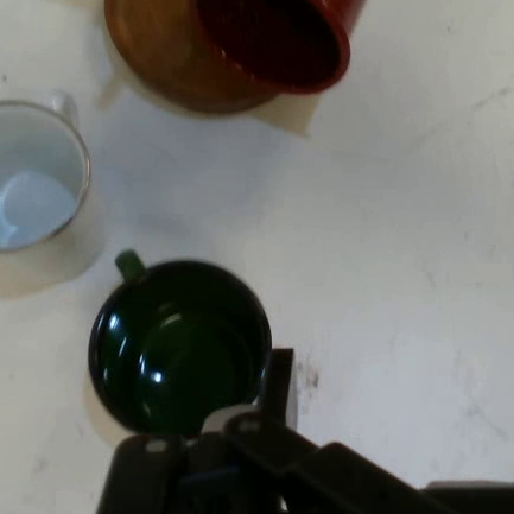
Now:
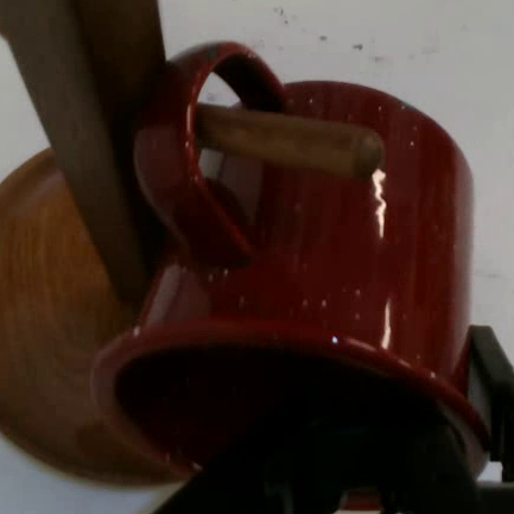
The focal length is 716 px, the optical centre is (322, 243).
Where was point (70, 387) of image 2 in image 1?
[182, 68]
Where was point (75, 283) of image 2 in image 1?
[169, 16]
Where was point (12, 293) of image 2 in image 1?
[137, 25]
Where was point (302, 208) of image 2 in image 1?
out of view
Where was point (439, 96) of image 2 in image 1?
out of view
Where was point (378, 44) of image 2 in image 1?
out of view
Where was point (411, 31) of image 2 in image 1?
out of view
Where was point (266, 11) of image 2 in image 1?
out of view
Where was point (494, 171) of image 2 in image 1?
out of view
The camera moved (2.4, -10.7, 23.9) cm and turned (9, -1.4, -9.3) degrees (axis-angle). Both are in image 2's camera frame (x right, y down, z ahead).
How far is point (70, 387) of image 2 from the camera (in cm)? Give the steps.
In image 1: (182, 68)
Lens distortion: small
With the camera's turn undone = (182, 68) rotated by (-9, 1.4, 9.3) degrees = (224, 166)
Shift in y = 166 − 387 = -221 px
Pixels from centre = 166 − 243 = -77 px
Depth = (focal length × move down − pixels from centre × move ahead) / shift = (716 × (-10.7) − (-77) × 23.9) / (-221) = (-7661.2 − (-1840.3)) / (-221) = -5820.9 / (-221) = 26.3 cm
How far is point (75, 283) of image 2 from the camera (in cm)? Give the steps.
In image 1: (169, 16)
Lens distortion: small
With the camera's turn undone = (169, 16) rotated by (-9, 1.4, 9.3) degrees = (221, 116)
Shift in y = 116 − 283 = -167 px
Pixels from centre = 116 − 243 = -127 px
Depth = (focal length × move down − pixels from centre × move ahead) / shift = (716 × (-10.7) − (-127) × 23.9) / (-167) = (-7661.2 − (-3035.3)) / (-167) = -4625.9 / (-167) = 27.7 cm
